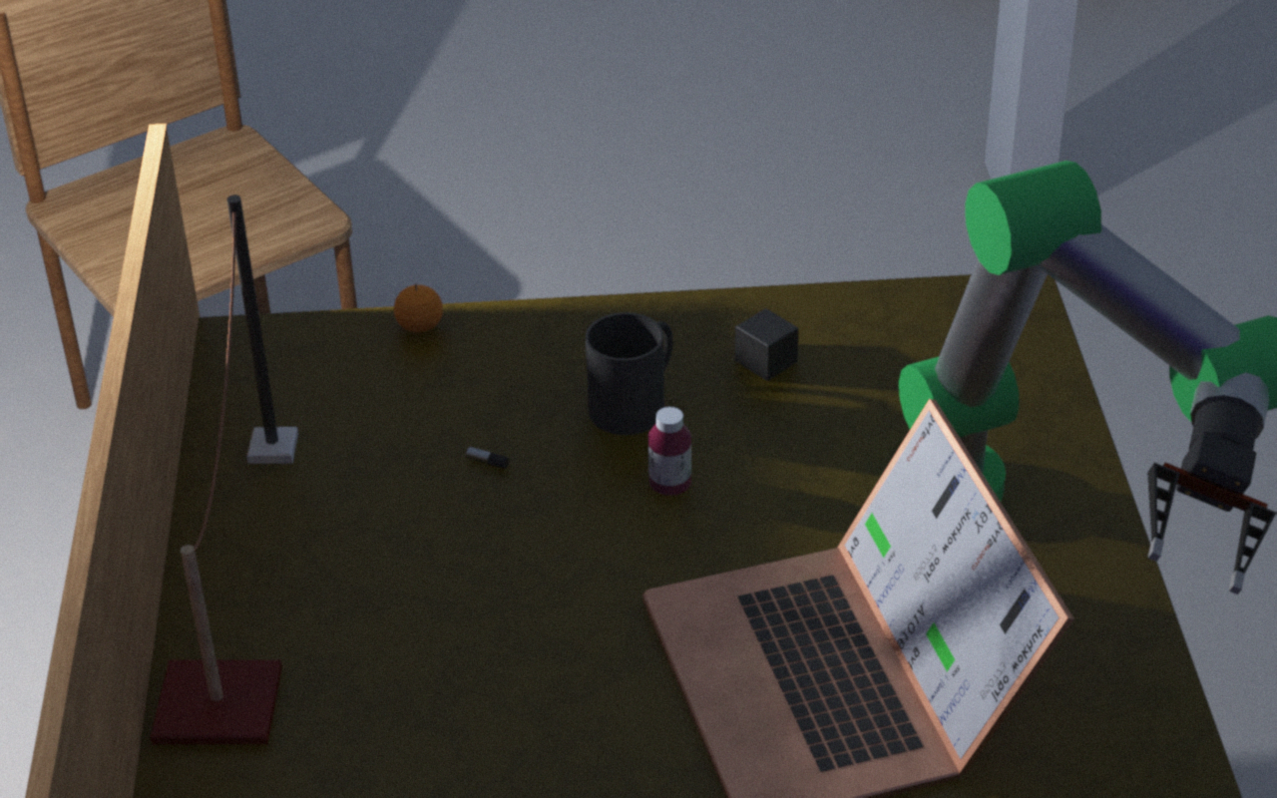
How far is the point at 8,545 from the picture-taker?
12.680 ft

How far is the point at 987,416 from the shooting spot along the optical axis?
8.095 feet

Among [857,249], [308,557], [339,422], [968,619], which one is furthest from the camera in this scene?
[857,249]

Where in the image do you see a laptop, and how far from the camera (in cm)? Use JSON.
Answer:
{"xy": [868, 638], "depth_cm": 238.7}

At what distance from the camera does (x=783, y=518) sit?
2.555 meters

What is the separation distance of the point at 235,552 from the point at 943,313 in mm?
942

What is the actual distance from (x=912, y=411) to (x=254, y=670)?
2.537ft

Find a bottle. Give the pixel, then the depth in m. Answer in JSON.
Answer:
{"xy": [669, 453], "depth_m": 2.548}

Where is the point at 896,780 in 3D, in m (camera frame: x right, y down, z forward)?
(0.257, 0.380, 2.235)

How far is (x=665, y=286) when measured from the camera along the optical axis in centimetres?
441.1

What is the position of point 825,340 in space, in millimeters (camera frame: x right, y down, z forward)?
(234, -73, 2808)

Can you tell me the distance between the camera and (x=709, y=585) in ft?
8.055

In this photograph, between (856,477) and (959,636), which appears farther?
(856,477)

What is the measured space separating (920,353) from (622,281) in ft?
5.561

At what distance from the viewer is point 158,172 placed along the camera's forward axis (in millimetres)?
2621

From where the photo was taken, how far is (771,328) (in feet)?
8.985

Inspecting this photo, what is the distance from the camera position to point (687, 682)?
2.343 m

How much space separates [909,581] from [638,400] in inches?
17.25

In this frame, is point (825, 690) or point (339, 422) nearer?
point (825, 690)
